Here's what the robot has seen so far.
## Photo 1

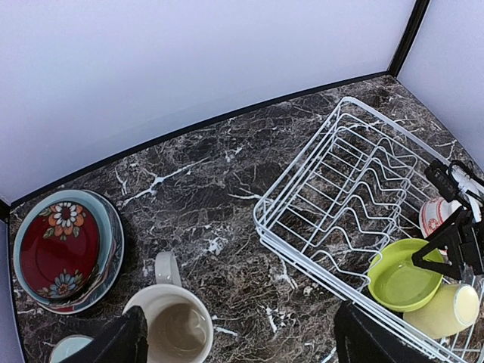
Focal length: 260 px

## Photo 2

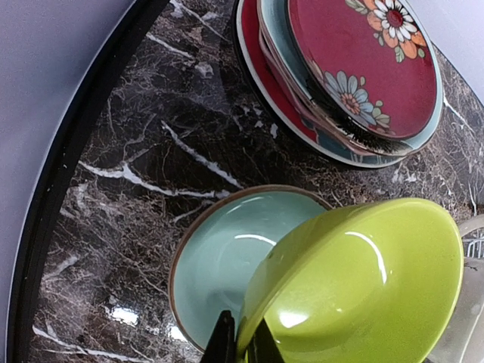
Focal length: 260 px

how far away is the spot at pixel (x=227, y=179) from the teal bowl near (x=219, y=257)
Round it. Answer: Best guess: 7 cm.
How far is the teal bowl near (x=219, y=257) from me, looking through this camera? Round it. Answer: Around 15 cm.
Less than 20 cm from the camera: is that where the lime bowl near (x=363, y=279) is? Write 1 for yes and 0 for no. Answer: 1
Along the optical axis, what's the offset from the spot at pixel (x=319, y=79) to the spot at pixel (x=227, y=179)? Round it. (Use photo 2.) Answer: About 5 cm further away.
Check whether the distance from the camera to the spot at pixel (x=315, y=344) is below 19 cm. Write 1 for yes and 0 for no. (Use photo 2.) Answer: 1
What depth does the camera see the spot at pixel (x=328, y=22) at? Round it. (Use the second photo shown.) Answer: 16 cm or so.
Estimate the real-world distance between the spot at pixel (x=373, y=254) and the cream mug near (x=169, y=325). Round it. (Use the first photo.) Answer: It comes to 34 cm.
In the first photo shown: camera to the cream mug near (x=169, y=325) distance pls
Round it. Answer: Around 33 cm.
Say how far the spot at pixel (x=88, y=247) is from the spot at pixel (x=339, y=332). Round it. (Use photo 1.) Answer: They're about 35 cm apart.
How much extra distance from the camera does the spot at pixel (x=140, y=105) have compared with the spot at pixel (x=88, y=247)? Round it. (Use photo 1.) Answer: It's 13 cm deeper.
